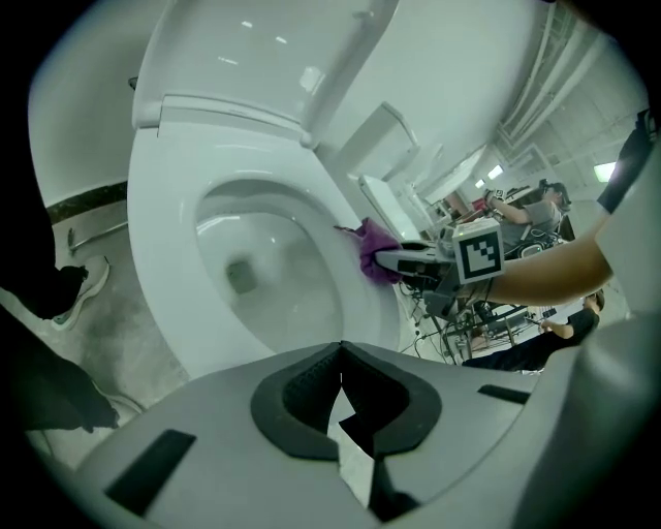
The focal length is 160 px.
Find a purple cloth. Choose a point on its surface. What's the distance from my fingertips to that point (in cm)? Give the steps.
Where the fingertips would meet: at (346, 335), depth ≈ 11.0 cm
Purple cloth: at (375, 240), depth ≈ 23.7 cm
Ahead = object depth - fingertip depth = 23.7 - 11.0 = 12.7 cm
Right of the fingertips ≈ 5.4 cm
Down from the fingertips ≈ -9.0 cm
Distance = sqrt(ahead^2 + right^2 + down^2) = sqrt(12.7^2 + 5.4^2 + (-9.0)^2) = 16.5 cm
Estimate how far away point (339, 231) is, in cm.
31.3
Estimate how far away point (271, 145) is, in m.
0.27
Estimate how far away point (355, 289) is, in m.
0.32
